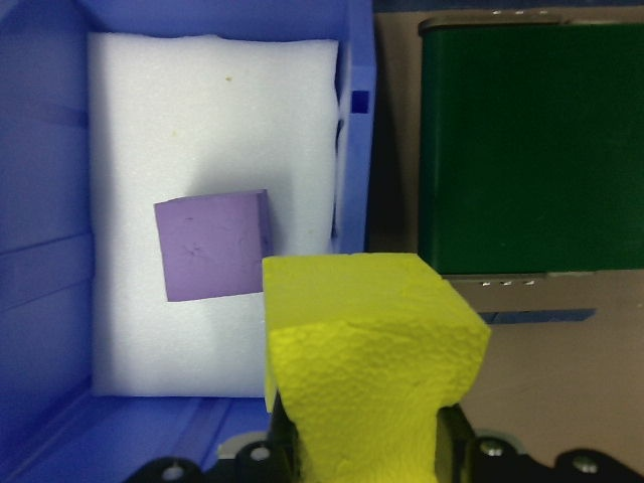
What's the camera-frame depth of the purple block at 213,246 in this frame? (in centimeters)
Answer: 28.1 centimeters
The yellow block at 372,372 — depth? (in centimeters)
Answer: 12.6 centimeters
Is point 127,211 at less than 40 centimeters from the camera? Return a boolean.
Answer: true
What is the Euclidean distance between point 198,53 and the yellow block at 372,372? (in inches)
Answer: 10.6 inches
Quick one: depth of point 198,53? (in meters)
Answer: 0.317 meters
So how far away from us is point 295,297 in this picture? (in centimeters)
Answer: 14.1 centimeters
